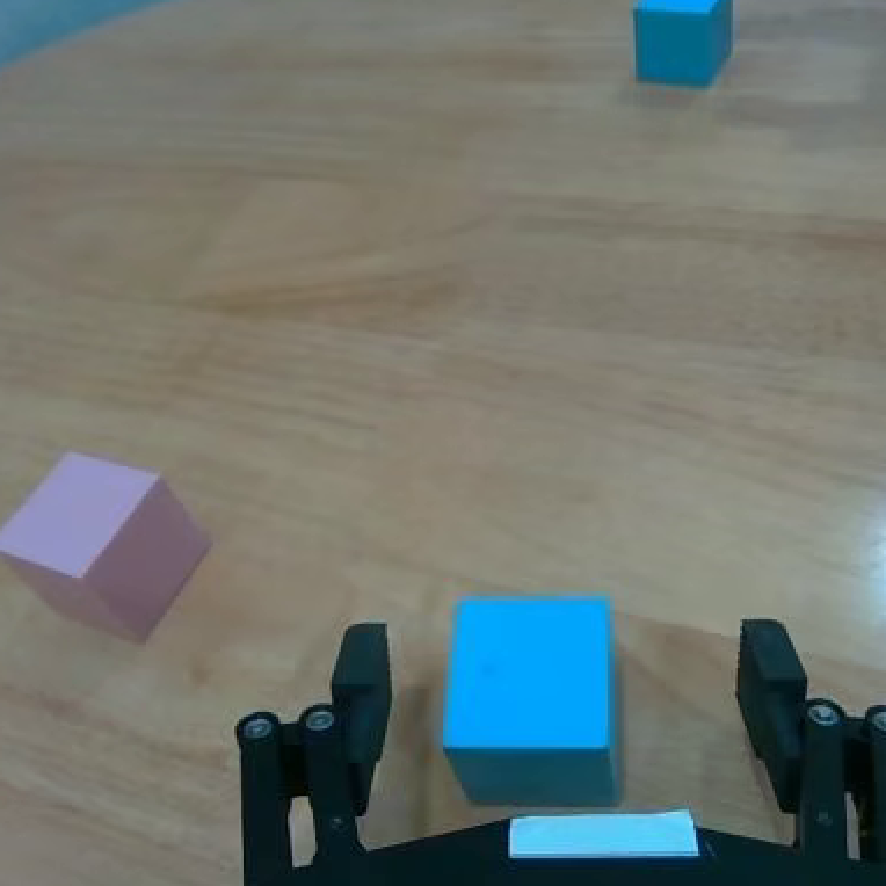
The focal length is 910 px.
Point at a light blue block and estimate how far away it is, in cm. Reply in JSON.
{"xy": [529, 696], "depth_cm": 16.3}
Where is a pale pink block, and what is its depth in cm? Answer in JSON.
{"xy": [100, 543], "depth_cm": 20.5}
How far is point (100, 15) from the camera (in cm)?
52.3
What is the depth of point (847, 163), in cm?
30.6
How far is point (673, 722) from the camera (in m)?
0.19
